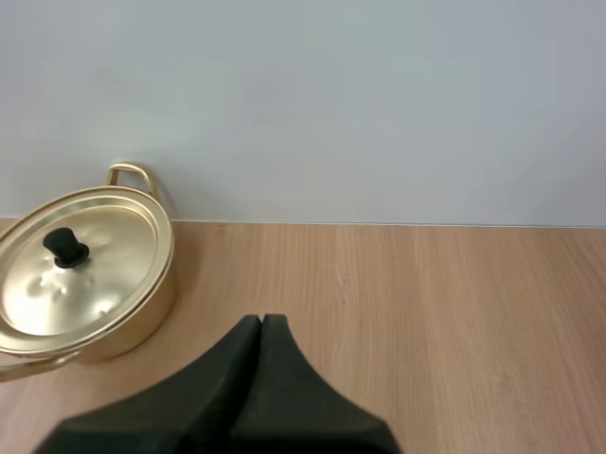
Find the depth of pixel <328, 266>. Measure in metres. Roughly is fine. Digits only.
0.38
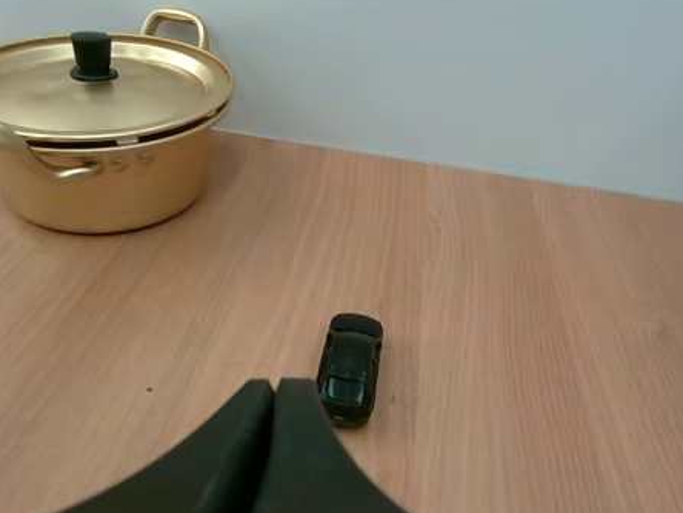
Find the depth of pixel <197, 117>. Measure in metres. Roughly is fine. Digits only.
0.34
